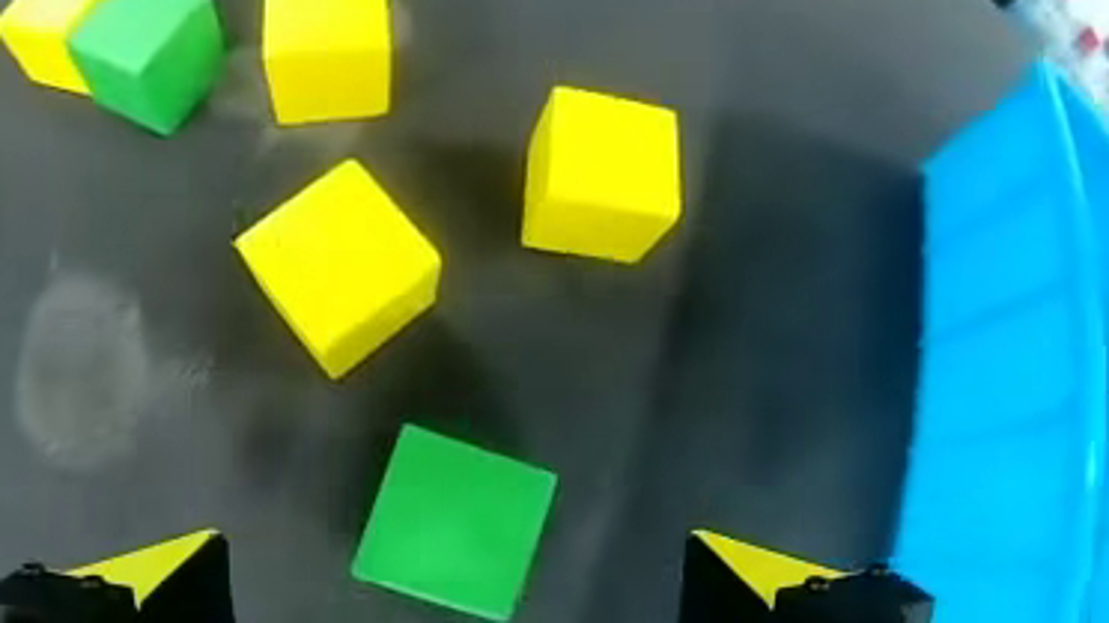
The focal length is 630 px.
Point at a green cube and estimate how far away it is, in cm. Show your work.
Location: (454, 523)
Opposite edges: (378, 499), (536, 552)
Size in pixels = sqrt((536 - 378)^2 + (552 - 499)^2) = 167 px
Actual size: about 2.9 cm
Distance = focal length * actual size / size in pixels = 630 * 2.9 / 167 = 10.9 cm
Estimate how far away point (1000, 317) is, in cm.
12.8
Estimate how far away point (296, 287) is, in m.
0.113
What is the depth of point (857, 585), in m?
0.071
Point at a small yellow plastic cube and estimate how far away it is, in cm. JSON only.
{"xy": [329, 16], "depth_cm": 13.2}
